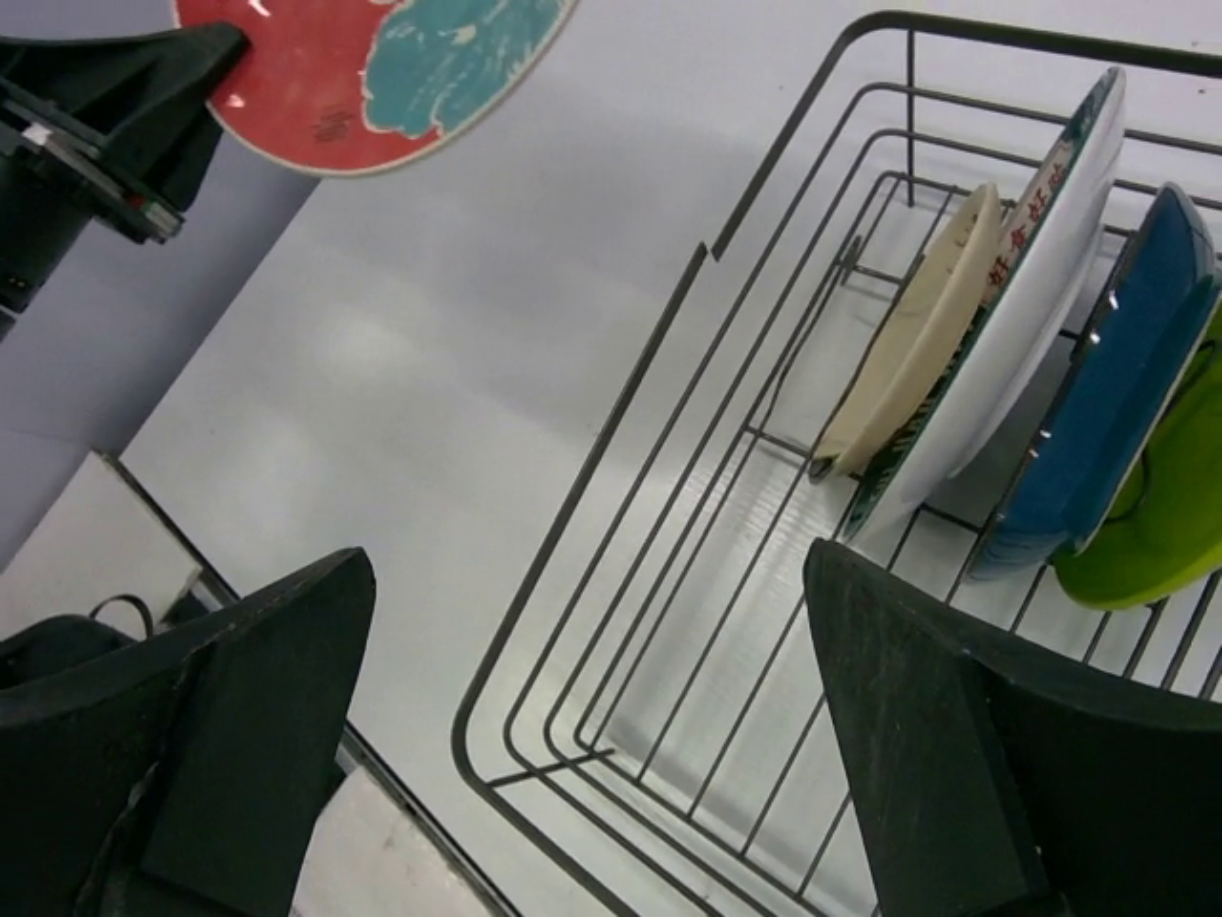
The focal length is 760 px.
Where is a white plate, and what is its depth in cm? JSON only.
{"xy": [1051, 234], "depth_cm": 21.2}
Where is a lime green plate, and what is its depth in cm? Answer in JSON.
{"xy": [1159, 539], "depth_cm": 26.7}
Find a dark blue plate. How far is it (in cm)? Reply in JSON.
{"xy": [1152, 314], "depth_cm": 24.1}
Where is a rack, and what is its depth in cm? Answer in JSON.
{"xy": [642, 725], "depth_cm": 40.0}
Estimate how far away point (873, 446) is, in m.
0.296
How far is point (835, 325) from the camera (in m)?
0.432
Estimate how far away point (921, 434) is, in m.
0.230
